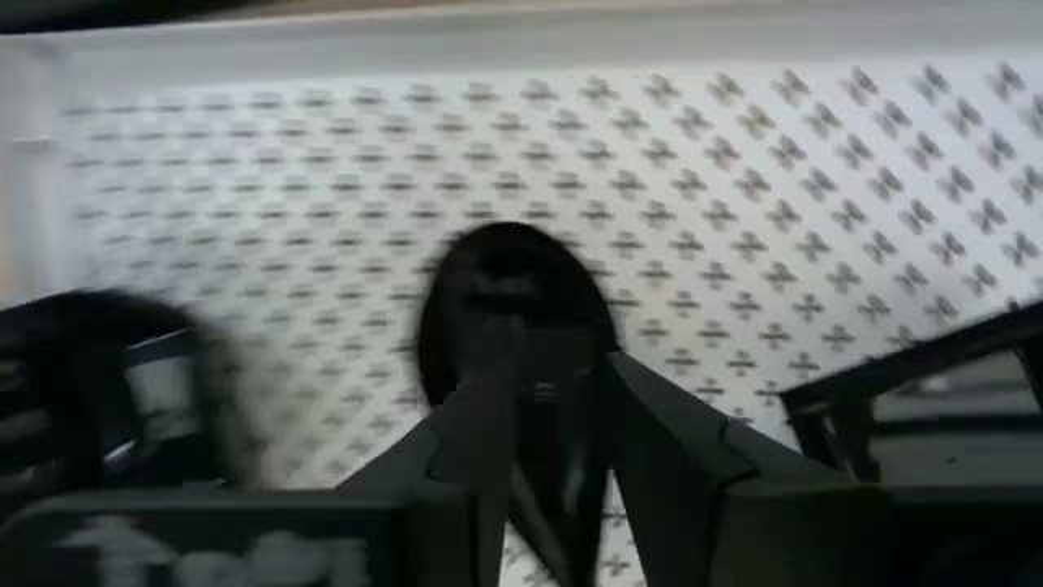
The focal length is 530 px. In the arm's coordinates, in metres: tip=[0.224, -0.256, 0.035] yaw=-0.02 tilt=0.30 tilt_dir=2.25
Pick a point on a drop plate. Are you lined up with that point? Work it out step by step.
Drop plate: at (514, 302)
Going straight down, the gripper lands at: (579, 355)
Offset right in the picture ≈ -0.018 m
Offset up in the picture ≈ 0.012 m
Picture right, in the arm's axes = (cos(yaw), sin(yaw)) = (cos(-0.02), sin(-0.02)) = (1.000, -0.020)
Picture up, in the arm's axes = (-sin(yaw), cos(yaw)) = (0.020, 1.000)
Move = offset right · picture right + offset up · picture up = -0.018 · (1.000, -0.020) + 0.012 · (0.020, 1.000) = (-0.018, 0.012) m
Target = tip + move = (0.224, -0.256) + (-0.018, 0.012) = (0.206, -0.244) m
Length of the move = √((-0.018)² + 0.012²) = 0.022 m
Lined up (within 0.02 m)? 0.022 ≥ 0.02, so no
